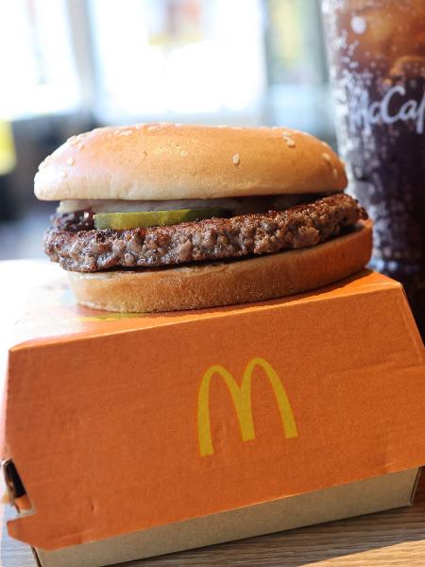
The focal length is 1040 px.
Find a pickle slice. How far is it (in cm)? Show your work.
Location: (152, 217)
Edge pixels: (94, 222), (223, 212)
Size in the image = sqrt((223 - 94)^2 + (222 - 212)^2) = 129 px
Physical size: about 4.0 cm
Depth = focal length * physical size / size in the image = 1040 * 4.0 / 129 = 32.2 cm
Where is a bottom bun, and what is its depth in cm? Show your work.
Location: (225, 278)
Edge pixels: (77, 300), (369, 258)
Size in the image = sqrt((369 - 77)^2 + (300 - 258)^2) = 295 px
Physical size: about 9.0 cm
Depth = focal length * physical size / size in the image = 1040 * 9.0 / 295 = 31.7 cm
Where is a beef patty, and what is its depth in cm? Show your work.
Location: (197, 236)
Edge pixels: (47, 250), (365, 216)
Size in the image = sqrt((365 - 47)^2 + (250 - 216)^2) = 320 px
Physical size: about 9.7 cm
Depth = focal length * physical size / size in the image = 1040 * 9.7 / 320 = 31.5 cm
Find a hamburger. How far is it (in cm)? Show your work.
Location: (199, 216)
Edge pixels: (38, 197), (369, 222)
Size in the image = sqrt((369 - 38)^2 + (222 - 197)^2) = 332 px
Physical size: about 10.2 cm
Depth = focal length * physical size / size in the image = 1040 * 10.2 / 332 = 32.0 cm
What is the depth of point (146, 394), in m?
0.29
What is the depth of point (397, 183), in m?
0.39
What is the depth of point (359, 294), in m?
0.31
